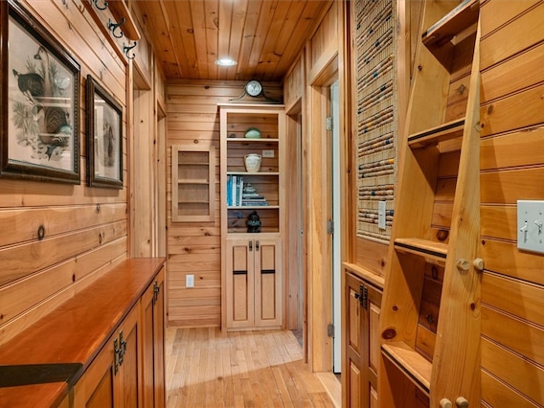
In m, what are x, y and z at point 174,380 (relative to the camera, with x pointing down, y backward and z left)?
(1.29, -2.94, 0.71)

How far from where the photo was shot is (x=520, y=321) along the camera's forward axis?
0.97 metres

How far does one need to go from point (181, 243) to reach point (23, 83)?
3.20 m

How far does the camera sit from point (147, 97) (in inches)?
125

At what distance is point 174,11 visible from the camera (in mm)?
2694

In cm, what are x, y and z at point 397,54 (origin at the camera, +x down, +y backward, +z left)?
(-61, -163, -52)

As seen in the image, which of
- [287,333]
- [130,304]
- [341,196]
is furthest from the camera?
[287,333]

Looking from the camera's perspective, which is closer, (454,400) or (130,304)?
(454,400)

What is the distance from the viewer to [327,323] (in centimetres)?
305

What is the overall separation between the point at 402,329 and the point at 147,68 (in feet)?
8.38

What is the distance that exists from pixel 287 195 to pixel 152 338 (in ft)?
7.94

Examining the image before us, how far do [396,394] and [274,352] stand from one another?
220 centimetres

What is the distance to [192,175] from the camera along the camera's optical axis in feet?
13.9

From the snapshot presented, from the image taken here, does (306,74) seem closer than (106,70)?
No

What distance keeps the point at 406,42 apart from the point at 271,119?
9.27 ft

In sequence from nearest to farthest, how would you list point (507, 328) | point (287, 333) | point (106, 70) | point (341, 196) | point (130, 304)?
point (507, 328)
point (130, 304)
point (106, 70)
point (341, 196)
point (287, 333)

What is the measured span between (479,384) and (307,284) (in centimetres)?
211

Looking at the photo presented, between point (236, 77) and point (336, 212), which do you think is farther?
point (236, 77)

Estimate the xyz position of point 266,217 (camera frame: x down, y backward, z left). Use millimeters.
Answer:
(148, -4256, 55)

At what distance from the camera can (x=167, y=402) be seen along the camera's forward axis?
2607 mm

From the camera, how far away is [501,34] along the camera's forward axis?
3.44ft

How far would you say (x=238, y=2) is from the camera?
2561 mm

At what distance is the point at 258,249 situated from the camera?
13.2ft
